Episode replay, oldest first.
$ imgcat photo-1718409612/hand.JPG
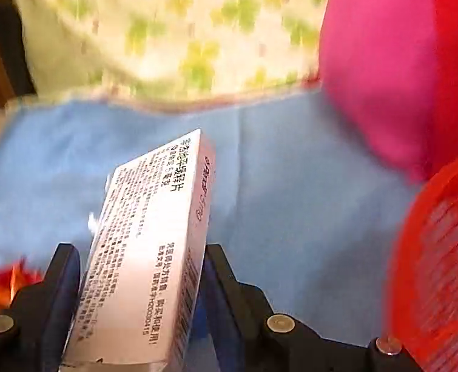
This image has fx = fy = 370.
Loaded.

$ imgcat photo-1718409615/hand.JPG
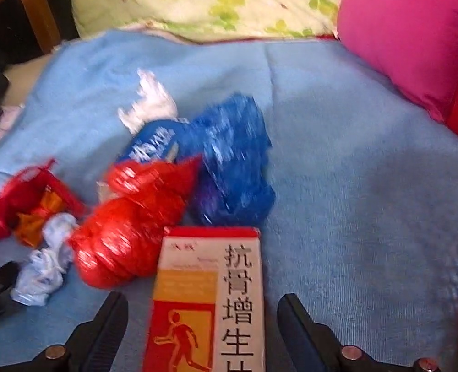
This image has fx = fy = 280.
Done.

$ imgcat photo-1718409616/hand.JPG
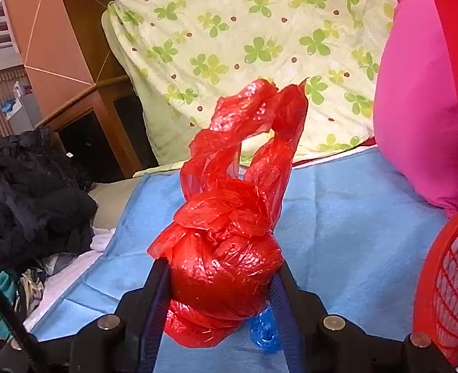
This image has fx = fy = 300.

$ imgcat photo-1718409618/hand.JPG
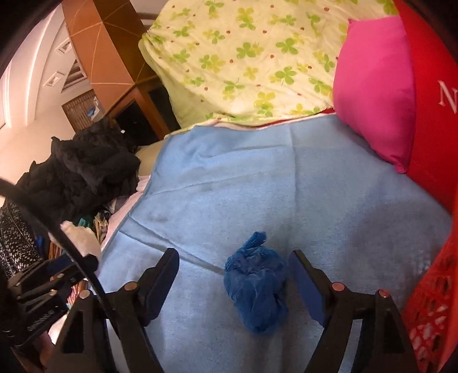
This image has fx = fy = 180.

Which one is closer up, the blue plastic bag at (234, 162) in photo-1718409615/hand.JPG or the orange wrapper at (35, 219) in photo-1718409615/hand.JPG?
Closer: the blue plastic bag
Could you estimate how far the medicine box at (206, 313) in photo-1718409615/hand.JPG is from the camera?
Approximately 101 millimeters.
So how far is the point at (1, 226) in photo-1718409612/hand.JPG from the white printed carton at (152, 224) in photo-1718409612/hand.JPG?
Around 489 millimeters, point to point.
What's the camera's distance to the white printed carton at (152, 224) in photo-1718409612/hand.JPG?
Around 116 millimeters.
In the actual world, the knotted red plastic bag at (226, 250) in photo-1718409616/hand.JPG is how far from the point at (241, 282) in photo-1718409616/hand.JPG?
13 millimeters or so.
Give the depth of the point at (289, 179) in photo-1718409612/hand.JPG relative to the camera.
I'd estimate 451 millimeters.
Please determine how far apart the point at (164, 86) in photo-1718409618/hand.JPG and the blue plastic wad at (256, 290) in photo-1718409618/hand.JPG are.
I get 1153 millimeters.
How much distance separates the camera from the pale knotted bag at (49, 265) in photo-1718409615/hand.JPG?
165 millimeters from the camera.
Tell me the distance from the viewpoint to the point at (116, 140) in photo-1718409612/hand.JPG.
About 650 millimeters.
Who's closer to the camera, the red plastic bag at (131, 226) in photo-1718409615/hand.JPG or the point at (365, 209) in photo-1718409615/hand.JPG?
The nearer one is the red plastic bag at (131, 226) in photo-1718409615/hand.JPG.
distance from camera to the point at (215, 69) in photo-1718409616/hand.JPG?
Looks like 982 millimeters.
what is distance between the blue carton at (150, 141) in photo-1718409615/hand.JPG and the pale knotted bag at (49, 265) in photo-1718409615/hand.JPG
It's about 126 millimeters.
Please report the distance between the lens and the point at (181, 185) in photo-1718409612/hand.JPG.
It's roughly 127 millimeters from the lens.
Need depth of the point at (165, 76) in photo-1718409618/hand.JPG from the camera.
Maybe 762 millimeters.
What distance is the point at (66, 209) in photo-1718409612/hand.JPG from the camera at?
496 millimeters.
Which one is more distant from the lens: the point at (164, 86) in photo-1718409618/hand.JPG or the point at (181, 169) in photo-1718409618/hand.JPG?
Probably the point at (164, 86) in photo-1718409618/hand.JPG.
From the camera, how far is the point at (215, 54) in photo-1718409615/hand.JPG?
It's roughly 500 millimeters from the lens.
